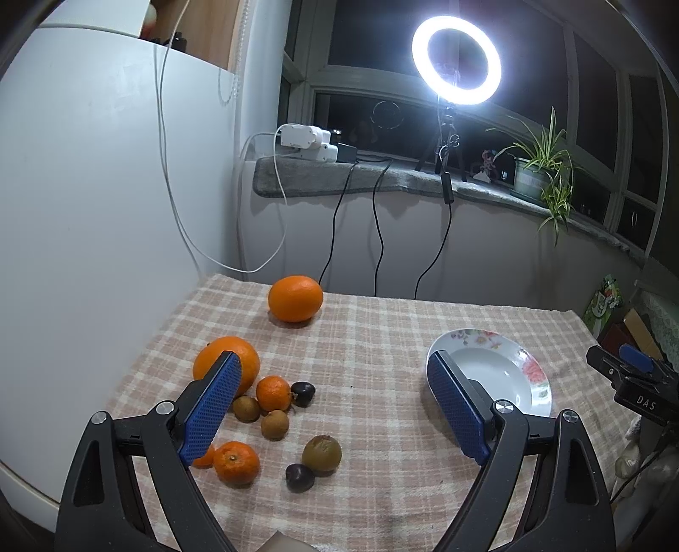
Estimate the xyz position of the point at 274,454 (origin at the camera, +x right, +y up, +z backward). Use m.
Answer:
(-0.054, -0.154, -0.194)

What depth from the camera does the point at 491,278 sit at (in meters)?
0.60

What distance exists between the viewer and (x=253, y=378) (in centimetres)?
23.6

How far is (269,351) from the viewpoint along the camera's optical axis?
30.8cm

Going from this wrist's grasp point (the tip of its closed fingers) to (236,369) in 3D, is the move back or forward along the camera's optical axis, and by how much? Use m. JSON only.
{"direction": "back", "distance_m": 0.025}

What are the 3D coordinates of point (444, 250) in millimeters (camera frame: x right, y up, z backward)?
(260, 76, -578)

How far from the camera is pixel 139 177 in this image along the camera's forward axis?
0.751 feet

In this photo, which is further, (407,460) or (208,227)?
(208,227)

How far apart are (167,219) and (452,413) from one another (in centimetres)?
38.5

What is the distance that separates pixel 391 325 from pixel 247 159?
452 millimetres

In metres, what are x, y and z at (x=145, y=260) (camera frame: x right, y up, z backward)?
(-0.242, 0.028, -0.270)

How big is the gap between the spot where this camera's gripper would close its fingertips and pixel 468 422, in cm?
7.7

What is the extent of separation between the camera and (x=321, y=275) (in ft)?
2.06

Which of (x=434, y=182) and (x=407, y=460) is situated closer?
(x=407, y=460)

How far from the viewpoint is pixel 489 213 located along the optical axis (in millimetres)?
520

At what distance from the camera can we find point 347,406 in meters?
0.25

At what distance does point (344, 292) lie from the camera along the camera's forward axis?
2.126 ft

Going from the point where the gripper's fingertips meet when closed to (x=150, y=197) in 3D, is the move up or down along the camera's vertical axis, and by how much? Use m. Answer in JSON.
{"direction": "up", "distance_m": 0.142}

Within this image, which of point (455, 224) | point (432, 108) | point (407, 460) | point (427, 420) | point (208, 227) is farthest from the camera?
point (432, 108)

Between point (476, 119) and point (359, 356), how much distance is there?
131.8 centimetres

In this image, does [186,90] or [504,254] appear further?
[504,254]

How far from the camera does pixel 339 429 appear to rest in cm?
22.6

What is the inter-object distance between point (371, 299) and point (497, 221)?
1.262ft

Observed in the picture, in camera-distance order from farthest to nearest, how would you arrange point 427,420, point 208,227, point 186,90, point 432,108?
point 432,108 → point 208,227 → point 186,90 → point 427,420

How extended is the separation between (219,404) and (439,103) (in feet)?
2.40

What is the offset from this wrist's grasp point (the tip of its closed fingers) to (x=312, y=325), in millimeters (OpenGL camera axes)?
(-31, -25, -229)

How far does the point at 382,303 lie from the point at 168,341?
13.01 inches
